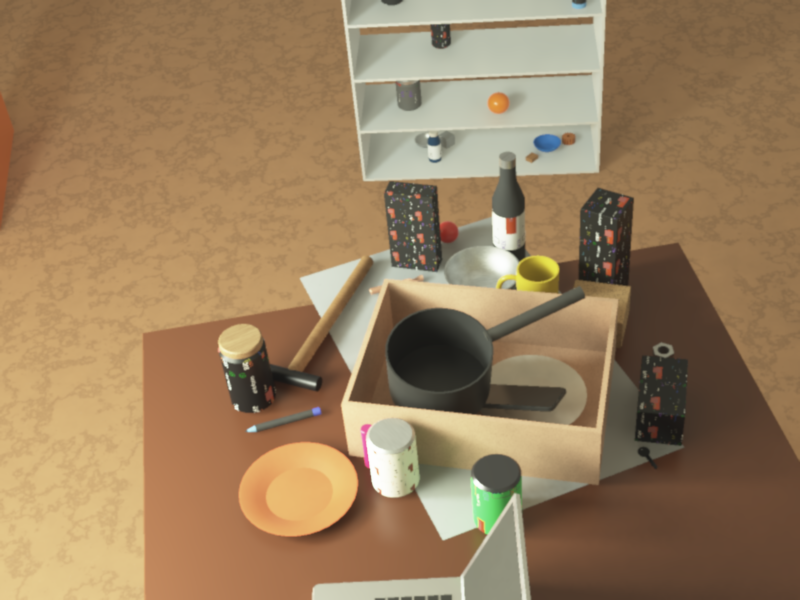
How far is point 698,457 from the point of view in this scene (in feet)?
6.17

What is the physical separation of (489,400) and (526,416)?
7.4 cm

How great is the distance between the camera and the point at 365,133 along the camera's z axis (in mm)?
4103

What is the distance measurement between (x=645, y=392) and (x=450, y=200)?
2.12 metres

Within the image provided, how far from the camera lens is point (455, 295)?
6.739ft

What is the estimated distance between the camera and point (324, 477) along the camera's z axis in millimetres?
1905

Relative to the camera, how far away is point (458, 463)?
189.4 cm

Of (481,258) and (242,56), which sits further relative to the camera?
(242,56)

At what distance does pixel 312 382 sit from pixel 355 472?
8.42 inches

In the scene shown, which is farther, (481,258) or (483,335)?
(481,258)

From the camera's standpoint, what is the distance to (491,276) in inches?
87.98

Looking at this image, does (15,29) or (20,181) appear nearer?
(20,181)

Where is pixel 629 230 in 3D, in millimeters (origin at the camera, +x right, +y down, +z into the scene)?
(402, -122, 2098)

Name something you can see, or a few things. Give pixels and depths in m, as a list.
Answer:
- bottle (509, 209): 2.169 m
- bowl (481, 267): 2.245 m

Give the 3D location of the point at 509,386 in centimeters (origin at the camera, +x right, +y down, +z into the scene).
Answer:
(18.0, 14.2, 197.3)

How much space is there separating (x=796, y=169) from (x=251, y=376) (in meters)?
2.57

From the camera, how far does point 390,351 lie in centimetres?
192.2

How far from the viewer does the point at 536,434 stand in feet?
5.93
